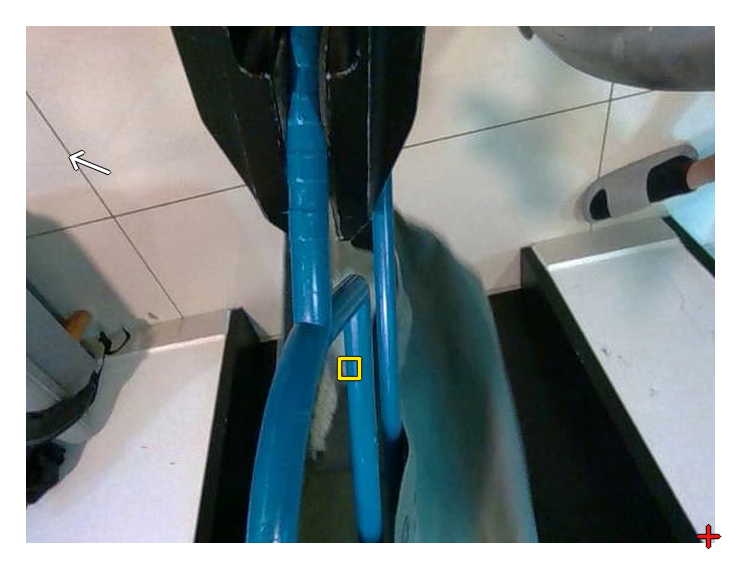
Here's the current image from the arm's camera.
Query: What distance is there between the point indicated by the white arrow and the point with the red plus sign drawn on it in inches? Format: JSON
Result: {"answer_in": 50.9}
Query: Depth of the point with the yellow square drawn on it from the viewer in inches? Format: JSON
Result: {"answer_in": 4.6}
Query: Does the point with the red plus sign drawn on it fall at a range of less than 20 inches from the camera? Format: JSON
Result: {"answer": false}
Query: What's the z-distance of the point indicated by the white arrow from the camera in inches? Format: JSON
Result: {"answer_in": 37.8}
